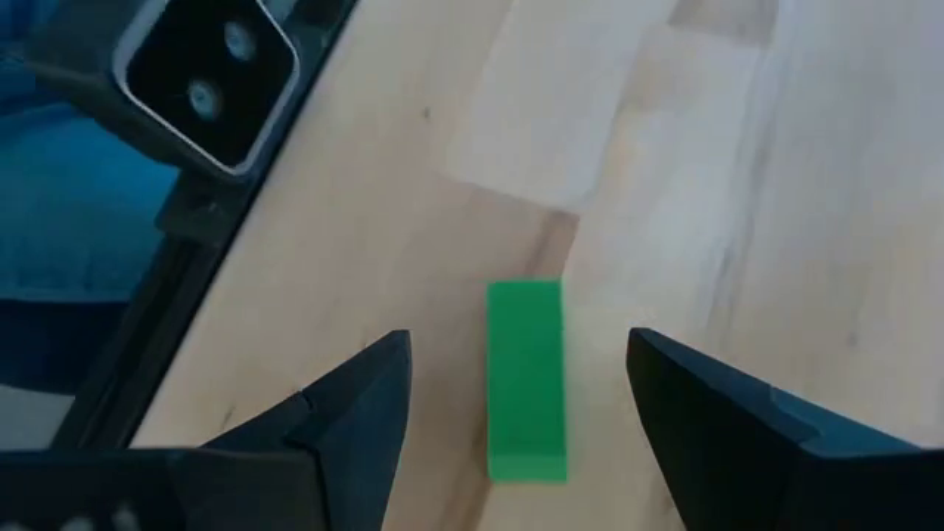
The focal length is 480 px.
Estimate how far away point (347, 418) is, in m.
0.068
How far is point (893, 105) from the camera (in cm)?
13.4
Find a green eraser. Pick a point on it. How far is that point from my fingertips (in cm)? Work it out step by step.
Where the fingertips would meet: at (526, 349), depth: about 10.9 cm
Green eraser: at (525, 316), depth: about 12.2 cm
Ahead = object depth - fingertip depth = 12.2 - 10.9 = 1.3 cm
Right of the fingertips: about 0.1 cm
Down from the fingertips: about -0.6 cm
Total distance = sqrt(ahead^2 + right^2 + down^2) = sqrt(1.3^2 + 0.1^2 + (-0.6)^2) = 1.4 cm
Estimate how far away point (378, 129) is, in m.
0.148
